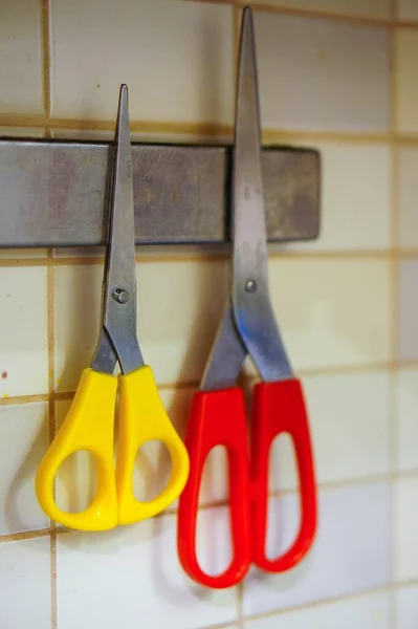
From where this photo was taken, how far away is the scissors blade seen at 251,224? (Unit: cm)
46 cm
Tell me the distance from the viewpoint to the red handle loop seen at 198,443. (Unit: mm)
455 mm
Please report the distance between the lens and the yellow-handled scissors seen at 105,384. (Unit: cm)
43 cm
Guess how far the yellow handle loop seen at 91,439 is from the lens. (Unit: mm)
432 mm
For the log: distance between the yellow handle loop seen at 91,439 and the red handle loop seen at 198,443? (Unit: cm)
5 cm
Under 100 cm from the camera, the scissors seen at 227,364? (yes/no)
yes
